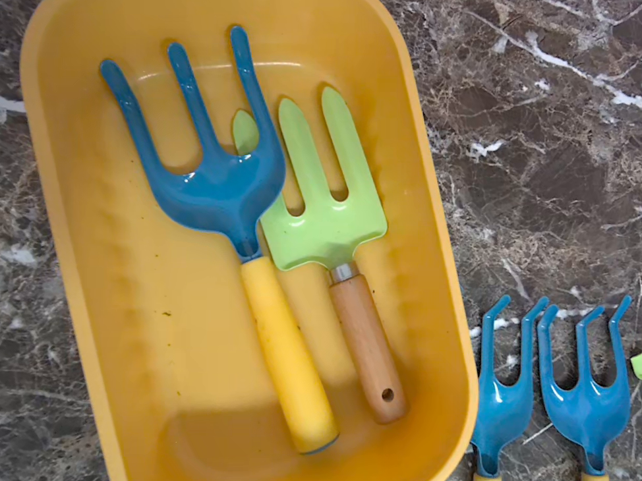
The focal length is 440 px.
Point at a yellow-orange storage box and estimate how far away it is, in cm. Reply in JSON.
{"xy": [148, 334], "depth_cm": 22.8}
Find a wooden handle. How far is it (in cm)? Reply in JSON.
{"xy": [325, 217], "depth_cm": 25.7}
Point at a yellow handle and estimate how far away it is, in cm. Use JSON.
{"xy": [289, 357], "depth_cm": 23.5}
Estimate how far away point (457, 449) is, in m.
0.21
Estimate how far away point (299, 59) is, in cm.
26.0
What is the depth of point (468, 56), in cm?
30.5
